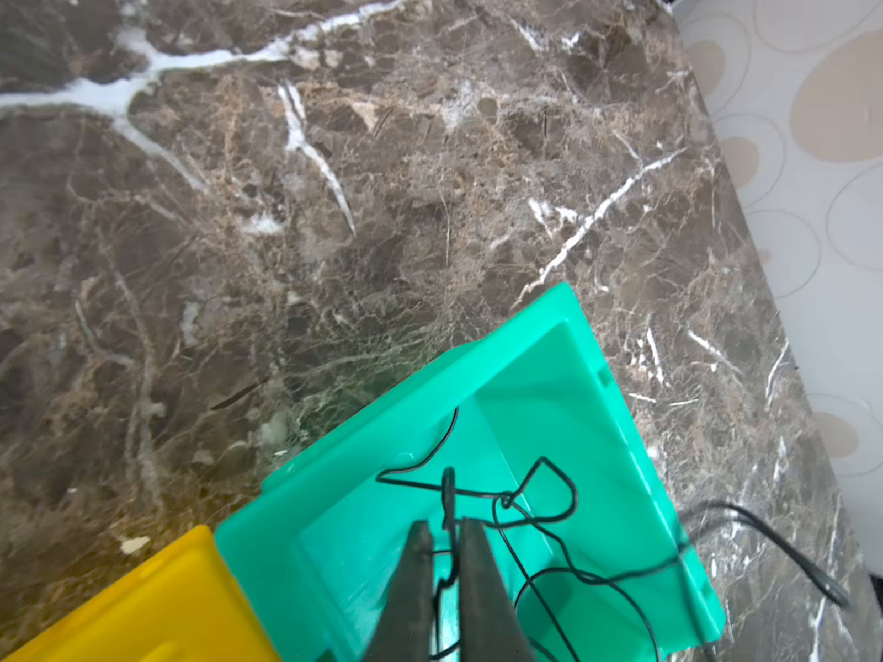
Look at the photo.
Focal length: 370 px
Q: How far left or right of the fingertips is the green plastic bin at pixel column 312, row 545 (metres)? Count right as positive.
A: -0.050
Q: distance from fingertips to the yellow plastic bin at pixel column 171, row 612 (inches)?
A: 2.2
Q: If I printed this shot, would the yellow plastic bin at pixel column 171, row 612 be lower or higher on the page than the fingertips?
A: lower
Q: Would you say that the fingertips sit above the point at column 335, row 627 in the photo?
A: yes
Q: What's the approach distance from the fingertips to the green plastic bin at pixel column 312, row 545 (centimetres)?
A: 3.3
